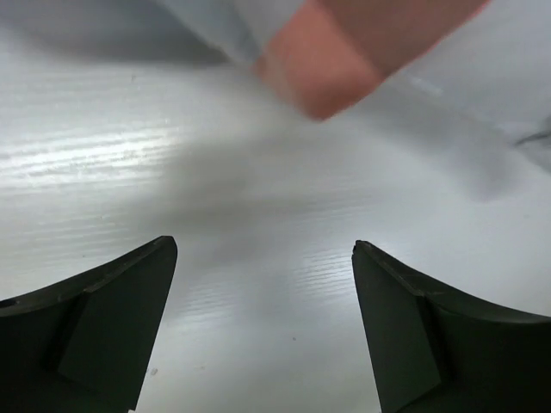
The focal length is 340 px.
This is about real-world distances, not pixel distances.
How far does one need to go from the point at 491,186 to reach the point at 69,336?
0.284 meters

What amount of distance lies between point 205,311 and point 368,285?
123 millimetres

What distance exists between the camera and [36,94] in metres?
0.175

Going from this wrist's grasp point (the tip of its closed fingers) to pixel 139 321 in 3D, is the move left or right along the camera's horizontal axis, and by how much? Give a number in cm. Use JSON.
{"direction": "left", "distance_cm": 3.9}

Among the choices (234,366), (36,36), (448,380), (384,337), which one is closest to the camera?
(448,380)

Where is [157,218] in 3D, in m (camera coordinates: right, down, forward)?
(-0.070, 0.005, 0.198)

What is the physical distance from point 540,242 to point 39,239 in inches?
14.27

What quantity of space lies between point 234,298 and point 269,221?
0.179ft

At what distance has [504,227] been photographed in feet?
0.873

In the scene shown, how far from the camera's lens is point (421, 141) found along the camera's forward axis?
23.7cm

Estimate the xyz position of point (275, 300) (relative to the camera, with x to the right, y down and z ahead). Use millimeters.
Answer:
(0, 60, 224)

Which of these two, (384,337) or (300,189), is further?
(300,189)

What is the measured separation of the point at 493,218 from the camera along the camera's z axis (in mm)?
262

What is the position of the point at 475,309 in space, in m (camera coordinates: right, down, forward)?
(0.044, 0.022, 0.073)

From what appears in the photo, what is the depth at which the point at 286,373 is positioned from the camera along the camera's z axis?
0.765 ft

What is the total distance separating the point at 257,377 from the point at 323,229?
110 mm

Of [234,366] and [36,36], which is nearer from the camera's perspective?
[36,36]

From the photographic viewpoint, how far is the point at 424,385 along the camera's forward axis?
7.8 cm

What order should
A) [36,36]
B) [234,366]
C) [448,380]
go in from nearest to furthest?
1. [448,380]
2. [36,36]
3. [234,366]

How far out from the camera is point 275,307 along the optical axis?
0.225m

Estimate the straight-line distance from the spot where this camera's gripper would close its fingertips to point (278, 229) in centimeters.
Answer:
6.9

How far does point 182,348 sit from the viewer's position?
21.2 cm

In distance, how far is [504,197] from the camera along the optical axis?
0.262 metres

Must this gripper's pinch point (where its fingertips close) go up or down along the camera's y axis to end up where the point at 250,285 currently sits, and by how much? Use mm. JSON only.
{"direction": "down", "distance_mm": 32}

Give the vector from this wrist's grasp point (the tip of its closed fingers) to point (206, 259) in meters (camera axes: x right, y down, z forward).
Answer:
(-0.037, 0.014, 0.060)

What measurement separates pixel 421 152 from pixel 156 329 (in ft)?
0.669

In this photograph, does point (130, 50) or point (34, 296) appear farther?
point (130, 50)
